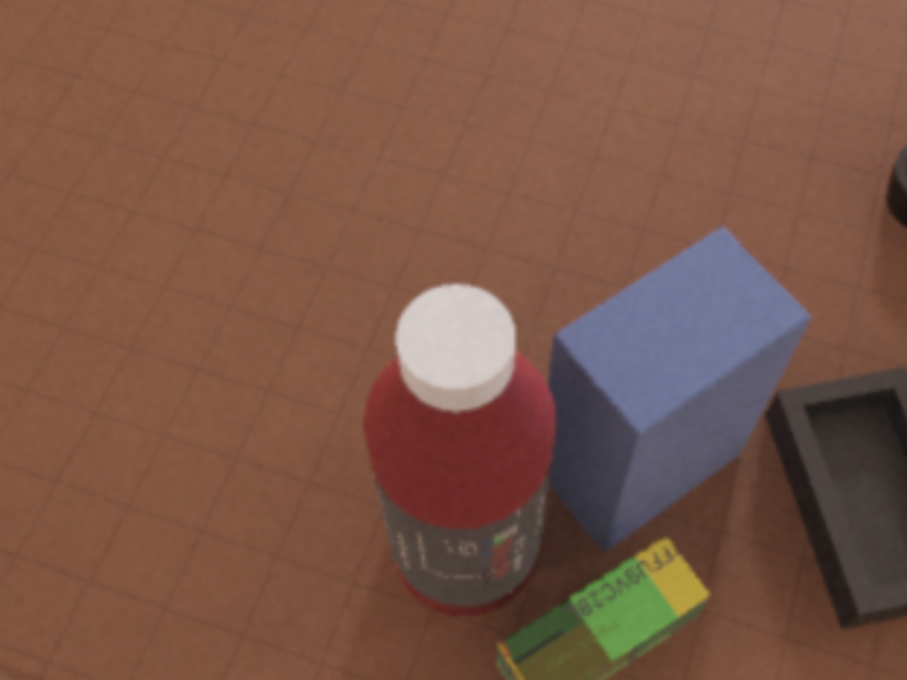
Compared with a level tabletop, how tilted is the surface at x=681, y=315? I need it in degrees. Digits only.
0
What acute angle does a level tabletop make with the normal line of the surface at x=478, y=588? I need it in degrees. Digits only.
0
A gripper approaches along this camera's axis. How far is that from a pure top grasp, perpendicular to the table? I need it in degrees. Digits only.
28
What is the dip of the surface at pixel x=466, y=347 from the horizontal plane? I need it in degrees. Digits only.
0
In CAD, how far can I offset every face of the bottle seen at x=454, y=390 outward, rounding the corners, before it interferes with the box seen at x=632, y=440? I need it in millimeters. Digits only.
12
